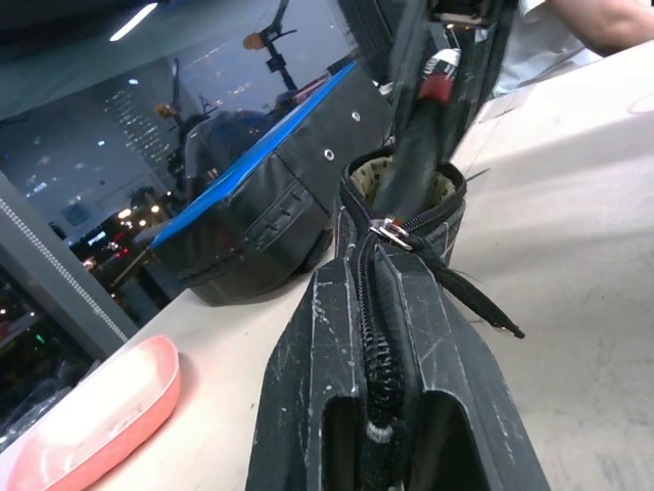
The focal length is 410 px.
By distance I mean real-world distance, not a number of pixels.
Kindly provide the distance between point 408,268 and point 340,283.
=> 1.4 centimetres
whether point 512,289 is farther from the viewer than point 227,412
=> No
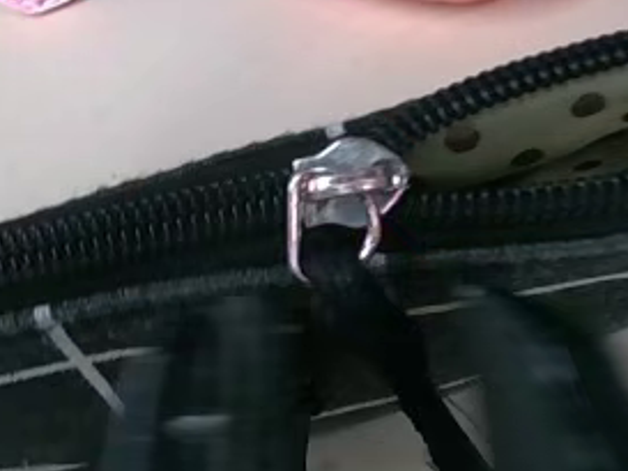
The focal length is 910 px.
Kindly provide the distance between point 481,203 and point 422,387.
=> 2.0 centimetres
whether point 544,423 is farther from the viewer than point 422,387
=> No
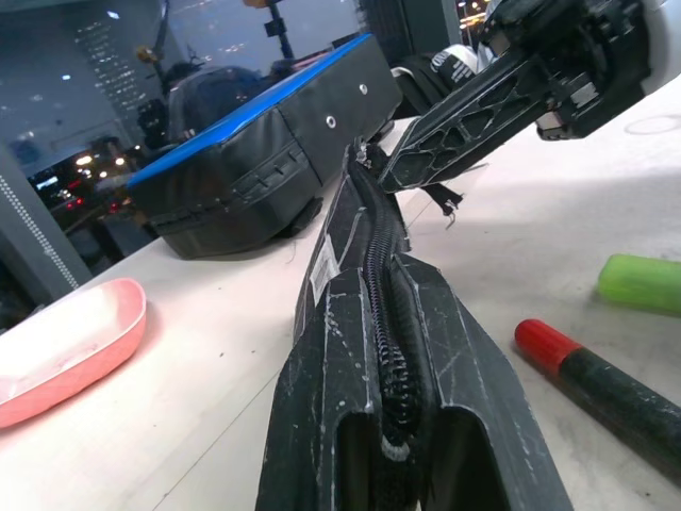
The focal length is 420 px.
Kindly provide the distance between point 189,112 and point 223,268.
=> 76.6 centimetres
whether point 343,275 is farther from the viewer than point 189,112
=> No
